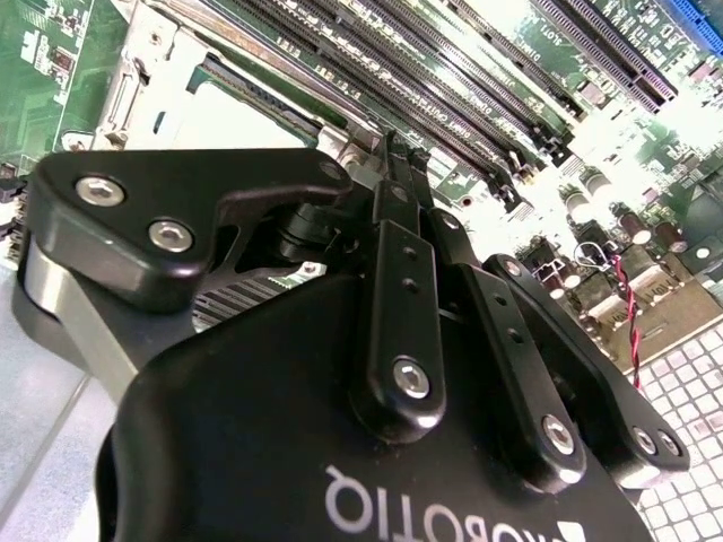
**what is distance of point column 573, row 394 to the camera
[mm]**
105

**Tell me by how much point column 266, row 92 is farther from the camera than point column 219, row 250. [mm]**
38

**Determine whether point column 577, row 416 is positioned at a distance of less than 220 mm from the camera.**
yes

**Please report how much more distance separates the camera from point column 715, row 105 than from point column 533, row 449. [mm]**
72

